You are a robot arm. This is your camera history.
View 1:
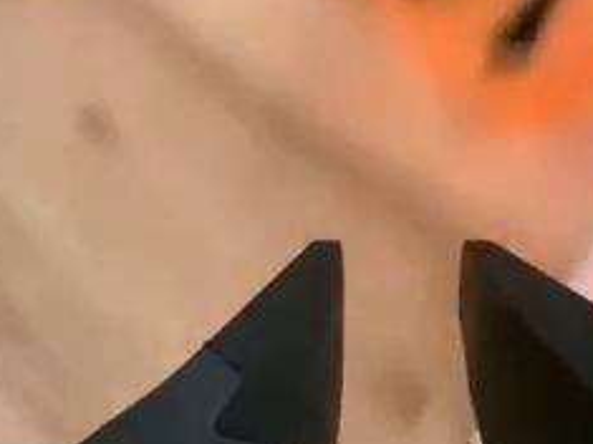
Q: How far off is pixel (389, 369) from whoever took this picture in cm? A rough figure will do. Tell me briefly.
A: Approximately 26 cm.
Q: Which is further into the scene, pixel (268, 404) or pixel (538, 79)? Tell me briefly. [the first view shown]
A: Pixel (538, 79), I'd say.
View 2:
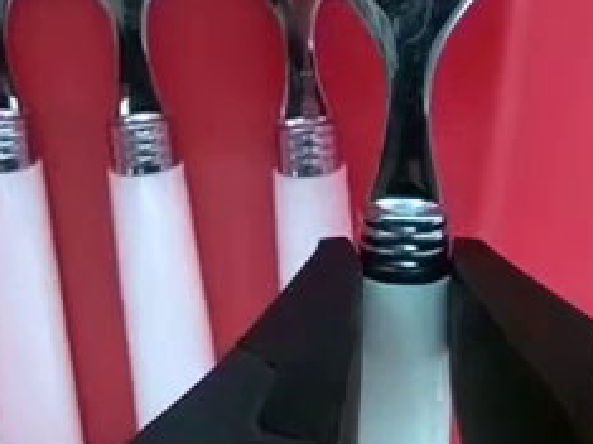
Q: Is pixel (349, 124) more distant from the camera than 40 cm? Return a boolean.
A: false
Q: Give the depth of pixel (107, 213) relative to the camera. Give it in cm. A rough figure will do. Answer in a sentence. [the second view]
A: It's 16 cm away.
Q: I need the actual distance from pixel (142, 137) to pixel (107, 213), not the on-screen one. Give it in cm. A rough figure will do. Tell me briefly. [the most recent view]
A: Looks like 2 cm.
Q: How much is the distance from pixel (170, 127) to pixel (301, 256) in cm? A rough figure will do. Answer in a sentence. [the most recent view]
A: The distance is about 3 cm.
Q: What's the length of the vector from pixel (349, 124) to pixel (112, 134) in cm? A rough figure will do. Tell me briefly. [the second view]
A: About 4 cm.
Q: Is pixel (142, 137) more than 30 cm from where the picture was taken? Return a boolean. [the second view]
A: false
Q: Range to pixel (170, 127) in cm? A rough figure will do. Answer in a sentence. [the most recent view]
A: The depth is 15 cm.
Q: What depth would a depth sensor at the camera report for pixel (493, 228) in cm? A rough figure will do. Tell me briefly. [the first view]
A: 26 cm.
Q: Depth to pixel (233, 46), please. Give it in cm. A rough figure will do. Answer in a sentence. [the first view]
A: I'd say 30 cm.
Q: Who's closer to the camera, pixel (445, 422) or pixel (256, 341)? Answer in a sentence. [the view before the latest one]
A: That would be pixel (256, 341).
